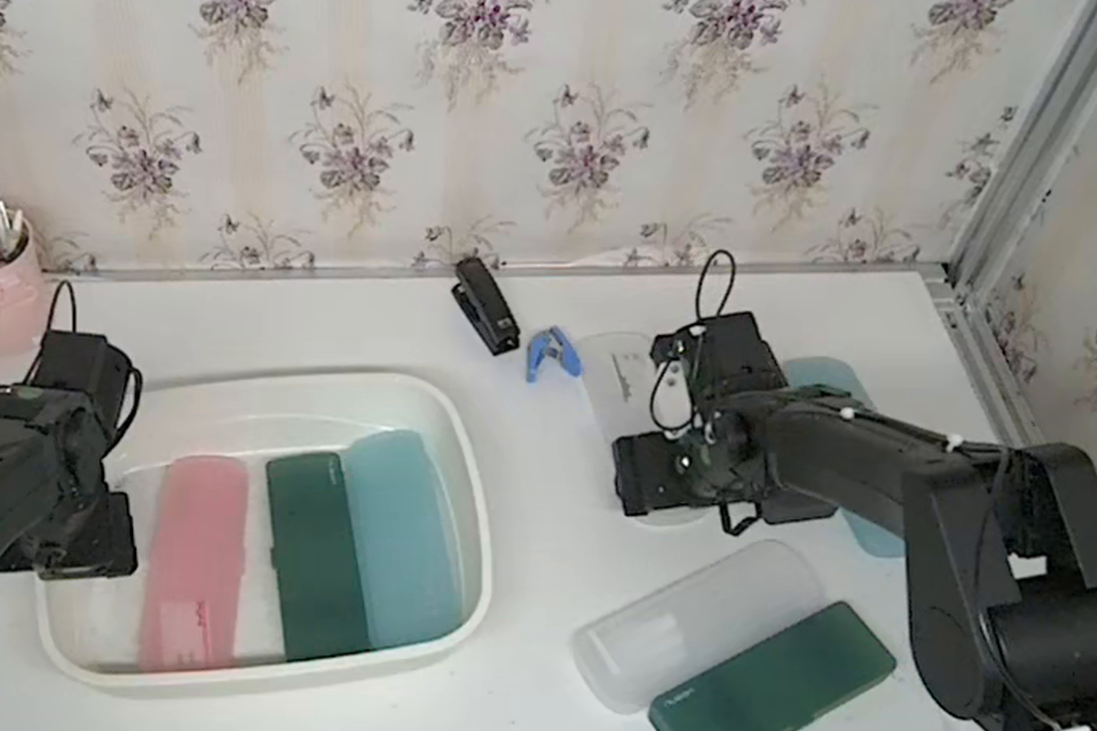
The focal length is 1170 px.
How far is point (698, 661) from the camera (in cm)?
93.3
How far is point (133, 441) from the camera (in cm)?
81.7
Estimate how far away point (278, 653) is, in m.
0.938
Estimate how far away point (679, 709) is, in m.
0.903
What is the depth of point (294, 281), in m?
1.257
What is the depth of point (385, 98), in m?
1.122
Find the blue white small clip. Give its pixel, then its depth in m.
(552, 340), 1.156 m
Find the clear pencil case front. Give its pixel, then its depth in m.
(631, 654), 0.942 m
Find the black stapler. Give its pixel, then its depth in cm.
(475, 287), 117.0 cm
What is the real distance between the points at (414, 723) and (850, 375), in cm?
55.0
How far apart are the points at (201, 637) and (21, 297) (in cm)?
37.9
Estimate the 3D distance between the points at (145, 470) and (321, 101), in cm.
38.7
